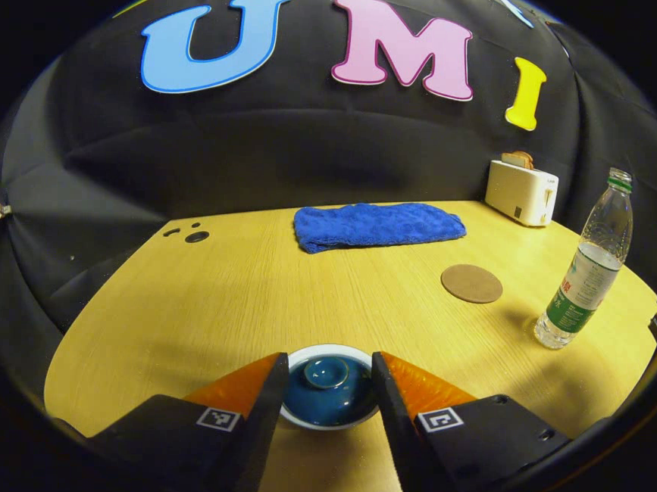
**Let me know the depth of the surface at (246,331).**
~23.1 cm

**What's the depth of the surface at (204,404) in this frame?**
~7.3 cm

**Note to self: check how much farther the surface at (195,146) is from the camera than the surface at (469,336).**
~20.7 cm

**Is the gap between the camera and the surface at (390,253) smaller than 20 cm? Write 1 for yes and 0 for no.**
0

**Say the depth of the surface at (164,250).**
~41.5 cm

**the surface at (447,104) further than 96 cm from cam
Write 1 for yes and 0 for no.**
0

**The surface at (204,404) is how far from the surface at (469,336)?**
~25.1 cm

